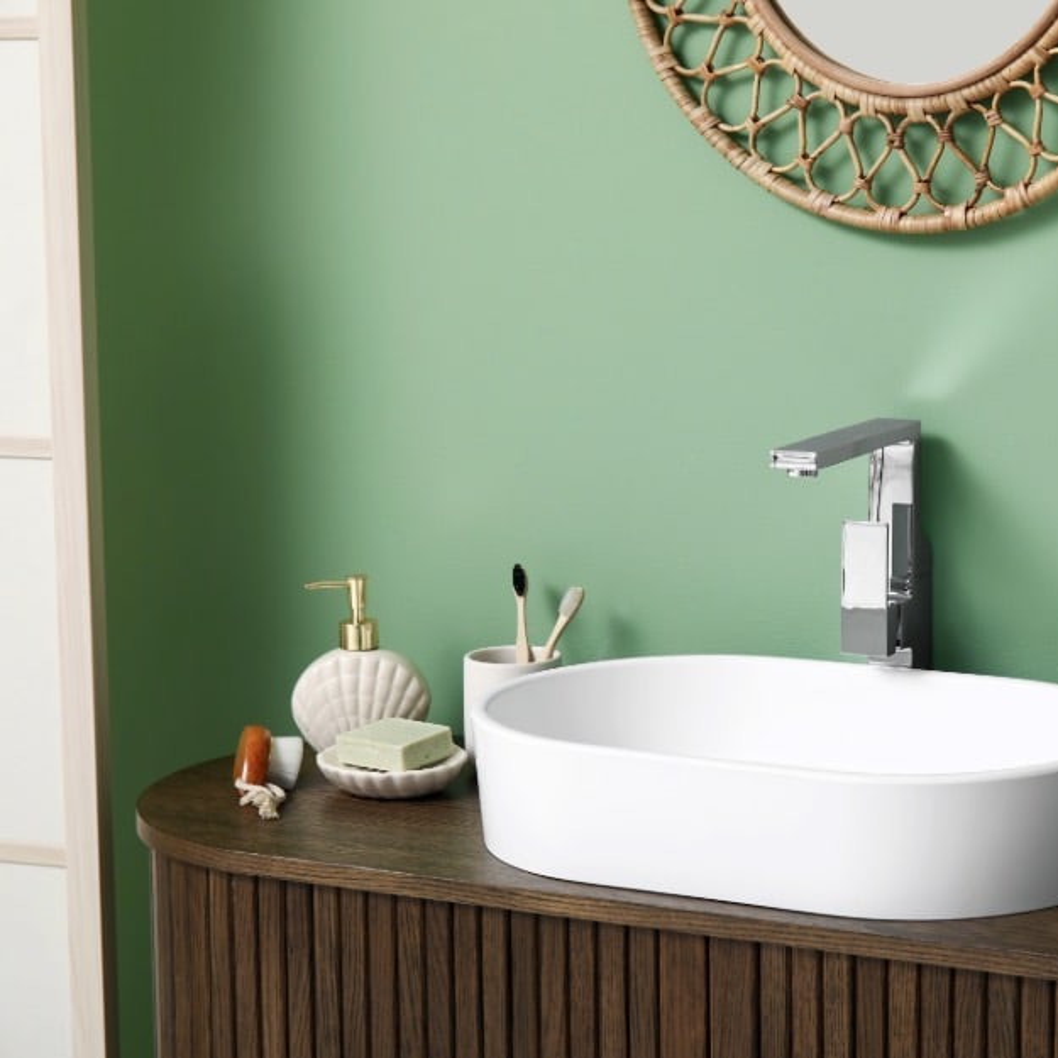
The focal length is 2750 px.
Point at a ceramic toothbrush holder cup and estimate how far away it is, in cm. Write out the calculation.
Location: (493, 677)
Edges: (462, 710), (534, 647)
Span in the image = √((534 − 462)² + (710 − 647)²) = 96 px
Real span ≈ 8.3 cm
Depth = focal length × real span / span in the image = 2750 × 8.3 / 96 = 237.8 cm
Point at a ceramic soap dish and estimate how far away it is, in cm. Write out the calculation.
Location: (390, 779)
Edges: (322, 772), (456, 776)
Span in the image = √((456 − 322)² + (776 − 772)²) = 134 px
Real span ≈ 11.2 cm
Depth = focal length × real span / span in the image = 2750 × 11.2 / 134 = 229.9 cm
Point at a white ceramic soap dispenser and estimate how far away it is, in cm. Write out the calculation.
Location: (356, 677)
Edges: (327, 747), (366, 578)
Span in the image = √((366 − 327)² + (747 − 578)²) = 173 px
Real span ≈ 15.3 cm
Depth = focal length × real span / span in the image = 2750 × 15.3 / 173 = 243.2 cm
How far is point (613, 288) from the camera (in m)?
2.453
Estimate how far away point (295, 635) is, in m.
2.609
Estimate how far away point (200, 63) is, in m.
2.563
